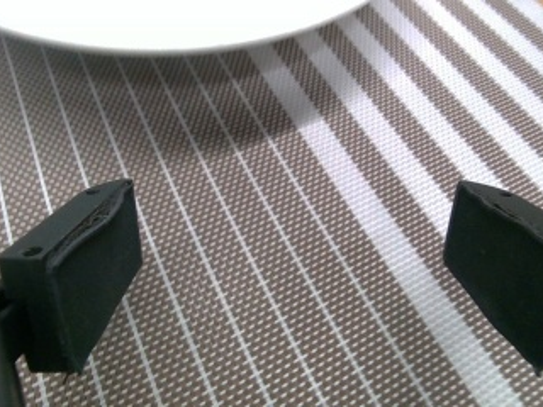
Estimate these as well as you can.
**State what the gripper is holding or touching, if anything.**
The gripper isn't holding anything.

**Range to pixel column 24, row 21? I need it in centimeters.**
10.4 centimeters.

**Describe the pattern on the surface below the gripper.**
brown and white stripes

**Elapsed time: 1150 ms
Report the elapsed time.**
The elapsed time is 1150 ms.

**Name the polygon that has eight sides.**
an octagon

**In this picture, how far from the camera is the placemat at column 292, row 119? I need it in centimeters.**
14.0 centimeters.

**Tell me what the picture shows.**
Two dark gripper fingers are open above a brown and white striped woven surface, with the edge of a smooth white object at the top.

